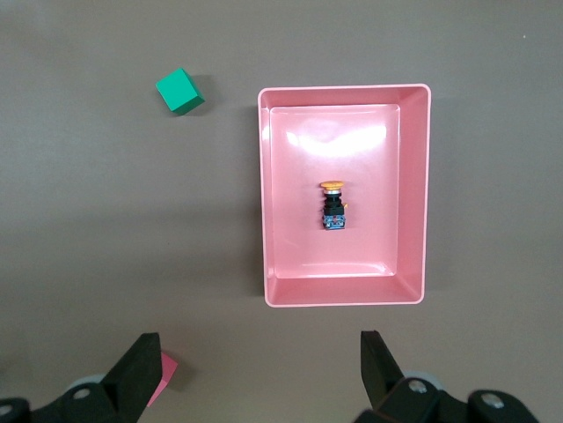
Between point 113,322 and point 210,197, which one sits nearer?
point 210,197

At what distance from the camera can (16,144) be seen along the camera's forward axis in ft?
1.930

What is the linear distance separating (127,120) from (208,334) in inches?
16.12

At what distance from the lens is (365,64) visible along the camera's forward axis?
1.820 ft

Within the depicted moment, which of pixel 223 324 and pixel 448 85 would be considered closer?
pixel 448 85

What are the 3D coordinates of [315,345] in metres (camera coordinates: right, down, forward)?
(0.059, 0.248, 0.635)

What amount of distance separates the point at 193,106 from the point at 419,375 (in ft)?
2.090

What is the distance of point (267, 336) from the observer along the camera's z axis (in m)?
0.634

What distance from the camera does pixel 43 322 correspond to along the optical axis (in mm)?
640

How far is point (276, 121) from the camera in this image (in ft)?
1.879

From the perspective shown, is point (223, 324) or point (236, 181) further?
point (223, 324)

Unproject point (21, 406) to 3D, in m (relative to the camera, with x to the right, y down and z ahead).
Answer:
(-0.076, 0.056, 0.098)

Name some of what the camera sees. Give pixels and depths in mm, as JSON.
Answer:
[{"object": "green cube", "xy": [179, 91], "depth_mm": 523}, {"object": "tray", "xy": [264, 194], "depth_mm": 514}]

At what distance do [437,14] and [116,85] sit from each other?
0.539 m

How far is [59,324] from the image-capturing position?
640 millimetres

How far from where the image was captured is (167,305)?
62.9 centimetres

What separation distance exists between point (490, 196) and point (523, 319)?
239 millimetres

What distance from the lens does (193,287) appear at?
622mm
